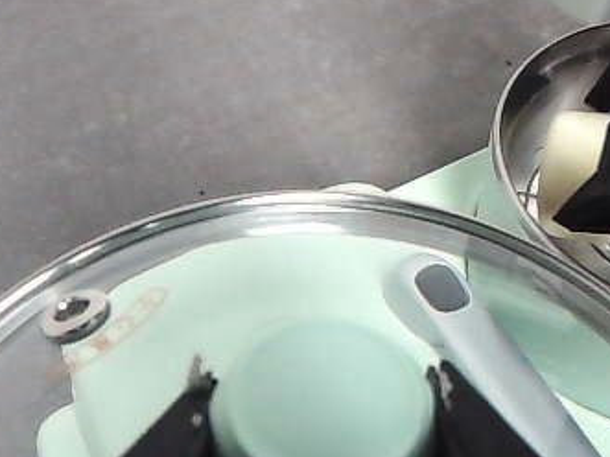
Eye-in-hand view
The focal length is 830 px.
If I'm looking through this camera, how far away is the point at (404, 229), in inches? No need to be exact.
7 inches
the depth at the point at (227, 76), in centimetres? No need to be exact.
55 centimetres
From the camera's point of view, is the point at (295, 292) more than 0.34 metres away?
No
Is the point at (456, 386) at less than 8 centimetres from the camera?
No
